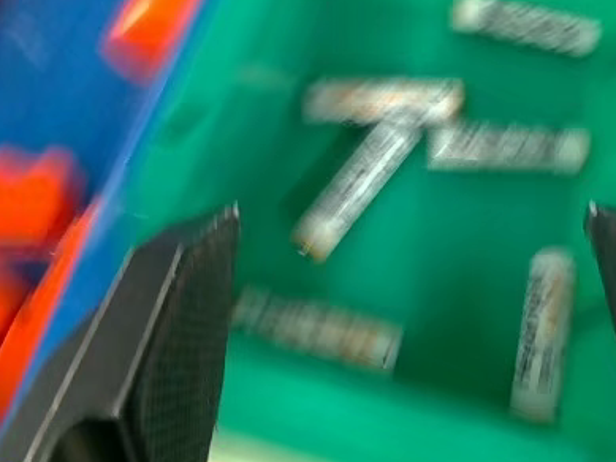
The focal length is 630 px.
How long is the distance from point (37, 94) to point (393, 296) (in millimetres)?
144

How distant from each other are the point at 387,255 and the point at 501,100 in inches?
2.74

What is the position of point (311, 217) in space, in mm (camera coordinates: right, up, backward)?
(1, 5, -201)

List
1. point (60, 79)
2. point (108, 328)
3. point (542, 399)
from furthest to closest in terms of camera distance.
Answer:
point (60, 79)
point (542, 399)
point (108, 328)

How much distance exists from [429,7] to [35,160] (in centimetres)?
14.9

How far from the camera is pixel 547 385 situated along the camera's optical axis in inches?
6.65

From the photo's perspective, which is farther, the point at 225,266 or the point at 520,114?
the point at 520,114

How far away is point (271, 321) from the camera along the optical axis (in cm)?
18.4

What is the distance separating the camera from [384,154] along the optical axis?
206mm

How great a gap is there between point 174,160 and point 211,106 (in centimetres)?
1.5

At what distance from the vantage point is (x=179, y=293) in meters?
0.072

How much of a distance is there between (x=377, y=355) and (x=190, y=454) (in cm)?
11.2

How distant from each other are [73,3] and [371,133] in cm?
12.7

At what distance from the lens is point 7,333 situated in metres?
0.172

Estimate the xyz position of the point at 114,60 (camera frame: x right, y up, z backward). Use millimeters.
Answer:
(-71, 63, -227)

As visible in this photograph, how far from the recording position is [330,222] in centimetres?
19.9

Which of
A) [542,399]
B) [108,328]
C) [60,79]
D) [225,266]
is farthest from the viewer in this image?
[60,79]

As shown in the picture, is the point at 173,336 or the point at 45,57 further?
the point at 45,57

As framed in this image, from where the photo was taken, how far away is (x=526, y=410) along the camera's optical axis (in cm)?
17.0

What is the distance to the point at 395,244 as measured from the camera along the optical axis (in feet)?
0.659

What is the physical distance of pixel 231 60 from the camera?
0.143 metres

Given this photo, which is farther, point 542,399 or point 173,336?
point 542,399

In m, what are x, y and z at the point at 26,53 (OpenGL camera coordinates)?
(-0.105, 0.066, -0.228)
